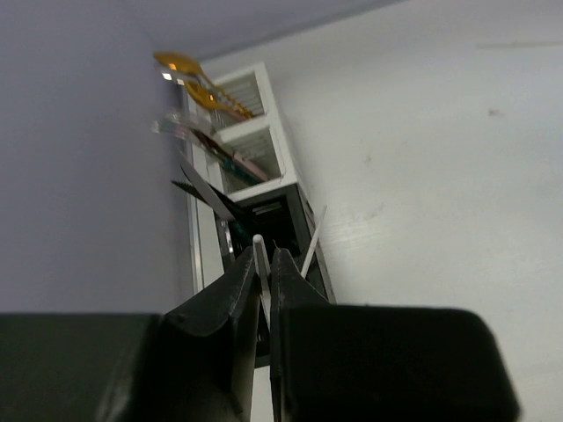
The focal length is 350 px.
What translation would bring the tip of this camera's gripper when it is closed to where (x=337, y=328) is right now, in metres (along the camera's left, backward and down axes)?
(-0.011, 0.115, -0.006)

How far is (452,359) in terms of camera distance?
0.103 feet

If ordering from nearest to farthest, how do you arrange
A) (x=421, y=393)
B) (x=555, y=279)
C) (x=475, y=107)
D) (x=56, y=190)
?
(x=421, y=393) → (x=56, y=190) → (x=555, y=279) → (x=475, y=107)

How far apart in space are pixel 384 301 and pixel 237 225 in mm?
227

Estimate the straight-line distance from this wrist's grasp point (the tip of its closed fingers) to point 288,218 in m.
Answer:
0.296

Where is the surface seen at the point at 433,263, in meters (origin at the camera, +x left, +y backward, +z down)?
(-0.211, -0.465, 0.063)

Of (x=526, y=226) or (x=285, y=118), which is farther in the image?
(x=285, y=118)

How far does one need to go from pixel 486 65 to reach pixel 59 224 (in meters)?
0.620

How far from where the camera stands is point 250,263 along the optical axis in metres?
0.122

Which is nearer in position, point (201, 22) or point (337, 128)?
point (337, 128)

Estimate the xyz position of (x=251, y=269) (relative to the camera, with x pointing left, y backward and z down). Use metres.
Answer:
(0.009, -0.116, 0.018)

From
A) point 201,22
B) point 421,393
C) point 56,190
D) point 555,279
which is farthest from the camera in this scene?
point 201,22

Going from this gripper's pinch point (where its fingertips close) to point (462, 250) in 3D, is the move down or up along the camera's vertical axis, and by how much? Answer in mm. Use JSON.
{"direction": "down", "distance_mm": 28}

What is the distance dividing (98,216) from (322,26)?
50.6cm

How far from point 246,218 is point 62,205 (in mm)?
194

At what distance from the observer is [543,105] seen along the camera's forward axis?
1.608 feet

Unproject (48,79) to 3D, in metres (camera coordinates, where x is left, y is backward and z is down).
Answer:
(0.242, -0.359, -0.145)

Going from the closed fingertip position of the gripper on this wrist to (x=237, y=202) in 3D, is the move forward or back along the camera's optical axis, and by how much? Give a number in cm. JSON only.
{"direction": "forward", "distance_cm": 26.1}

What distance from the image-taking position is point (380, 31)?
1.935 ft

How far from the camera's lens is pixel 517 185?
0.468 meters

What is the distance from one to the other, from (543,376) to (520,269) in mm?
126

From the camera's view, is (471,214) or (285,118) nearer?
(471,214)

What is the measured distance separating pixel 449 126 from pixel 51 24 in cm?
53.5

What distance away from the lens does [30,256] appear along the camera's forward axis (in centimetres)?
29.4

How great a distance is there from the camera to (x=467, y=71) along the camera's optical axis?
53.2 centimetres

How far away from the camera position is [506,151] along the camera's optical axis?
0.484 metres

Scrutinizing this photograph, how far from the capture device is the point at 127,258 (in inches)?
16.75
